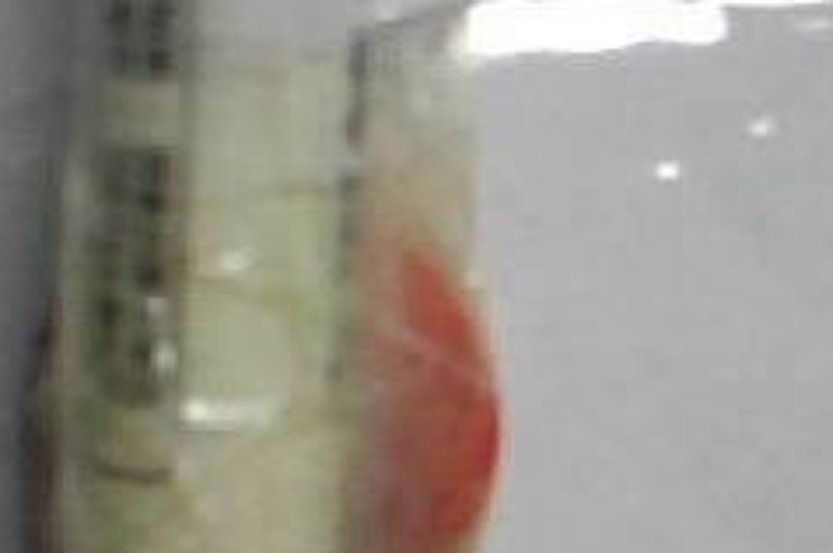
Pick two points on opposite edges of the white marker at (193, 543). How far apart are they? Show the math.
Real size ≈ 1.5 cm
Edge pixels: (60, 537), (339, 551)
Size in pixels = √((339 − 60)² + (551 − 537)²) = 279 px
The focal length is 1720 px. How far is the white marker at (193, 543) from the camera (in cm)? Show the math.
Depth = focal length × real size ÷ size in pixels = 1720 × 1.5 ÷ 279 = 9.2 cm
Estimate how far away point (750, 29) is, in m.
0.109
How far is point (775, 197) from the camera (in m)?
0.112
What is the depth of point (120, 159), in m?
0.086
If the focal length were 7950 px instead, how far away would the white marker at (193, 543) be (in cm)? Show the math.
Depth = focal length × real size ÷ size in pixels = 7950 × 1.5 ÷ 279 = 42.7 cm
